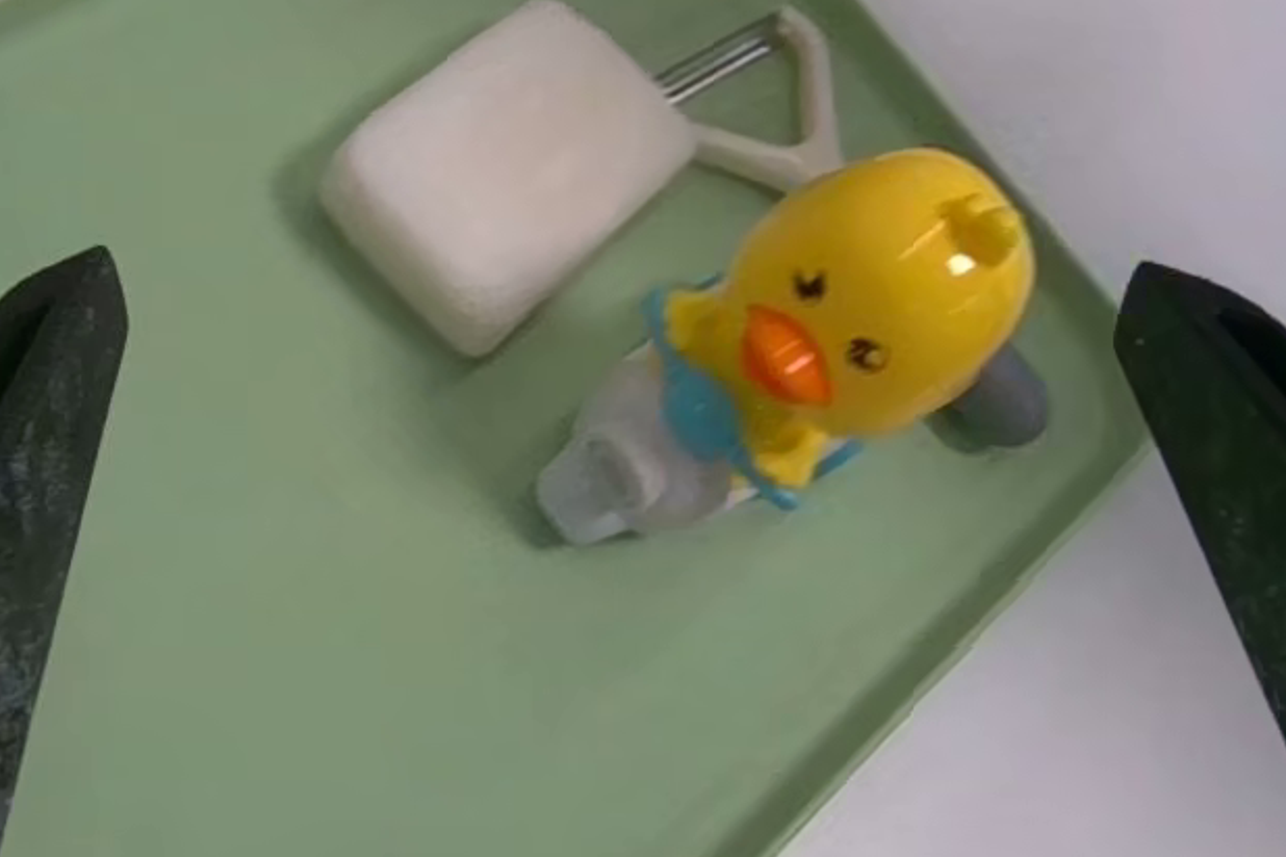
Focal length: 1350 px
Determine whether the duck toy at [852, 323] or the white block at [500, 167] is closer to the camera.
The duck toy, by the look of it.
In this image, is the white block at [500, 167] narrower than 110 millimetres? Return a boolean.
True
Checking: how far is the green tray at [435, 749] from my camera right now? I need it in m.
Estimated at 0.294 metres.
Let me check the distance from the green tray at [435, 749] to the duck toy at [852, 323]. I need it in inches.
The distance is about 5.2 inches.
